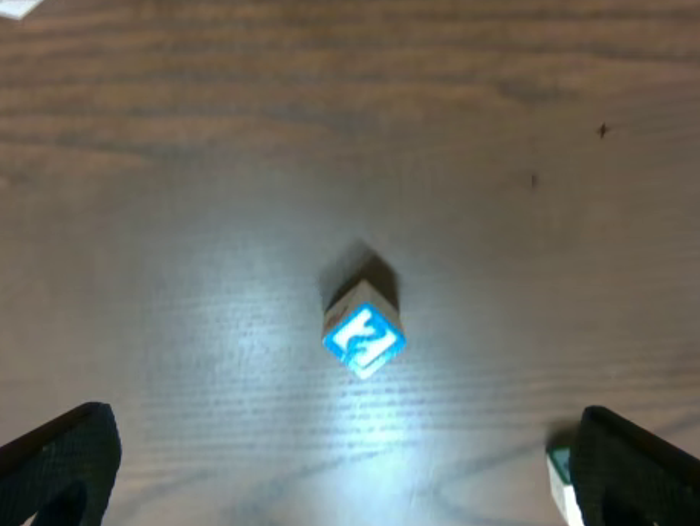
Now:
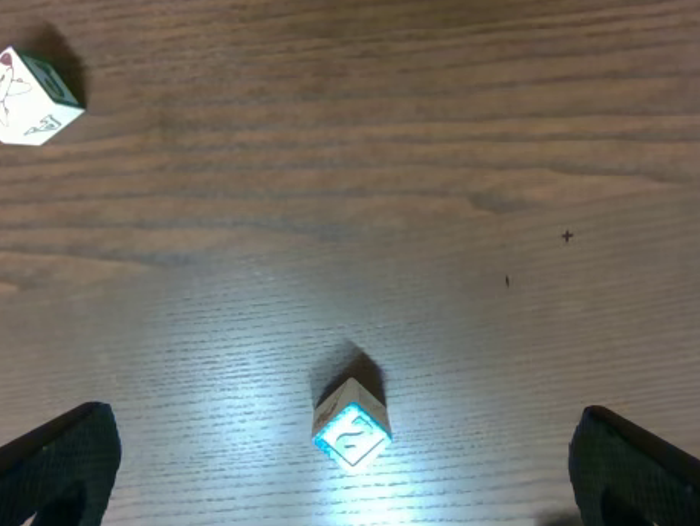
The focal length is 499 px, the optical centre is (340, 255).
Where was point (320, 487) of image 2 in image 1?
[329, 391]
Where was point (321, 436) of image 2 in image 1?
[332, 338]
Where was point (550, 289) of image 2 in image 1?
[580, 190]
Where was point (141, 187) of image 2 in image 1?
[135, 69]
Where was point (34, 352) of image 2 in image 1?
[30, 251]
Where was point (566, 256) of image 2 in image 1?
[601, 153]
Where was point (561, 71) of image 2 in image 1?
out of view
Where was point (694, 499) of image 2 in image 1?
on the gripper
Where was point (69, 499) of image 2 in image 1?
on the gripper
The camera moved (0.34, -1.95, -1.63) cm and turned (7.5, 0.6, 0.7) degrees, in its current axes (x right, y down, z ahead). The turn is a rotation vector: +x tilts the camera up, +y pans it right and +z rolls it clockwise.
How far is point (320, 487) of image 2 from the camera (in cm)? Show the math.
Match in image 1: (329, 391)
Lens distortion: small
With the camera's turn undone = (329, 391) rotated by (-7.5, -0.6, -0.7) degrees = (325, 464)
Shift in y = 464 - 487 = -23 px
Pixels from centre = 464 - 255 = 209 px
Depth = (focal length * move down - pixels from centre * move ahead) / shift = (499 * (-1.95) - 209 * (-1.63)) / (-23) = (-973.05 - (-340.67)) / (-23) = -632.38 / (-23) = 27.5 cm
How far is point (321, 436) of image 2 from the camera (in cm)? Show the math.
Match in image 1: (332, 338)
Lens distortion: small
With the camera's turn undone = (332, 338) rotated by (-7.5, -0.6, -0.7) degrees = (328, 407)
Shift in y = 407 - 436 = -29 px
Pixels from centre = 407 - 255 = 152 px
Depth = (focal length * move down - pixels from centre * move ahead) / shift = (499 * (-1.95) - 152 * (-1.63)) / (-29) = (-973.05 - (-247.76)) / (-29) = -725.29 / (-29) = 25.0 cm
